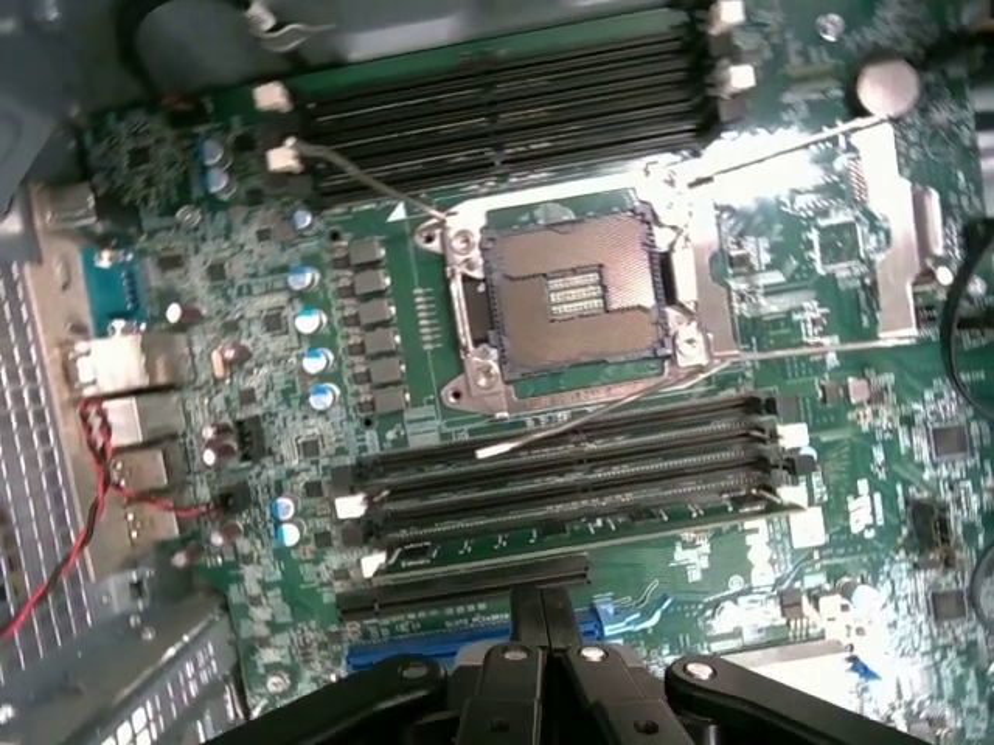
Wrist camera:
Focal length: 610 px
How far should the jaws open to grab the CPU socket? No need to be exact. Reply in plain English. The real width of the CPU socket is roughly 6 centimetres.
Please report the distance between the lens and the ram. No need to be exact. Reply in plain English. Measured from the camera, the ram is 21 centimetres away.
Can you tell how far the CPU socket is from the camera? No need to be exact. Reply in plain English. Seen from the camera, the CPU socket lies at a depth of 21 centimetres.
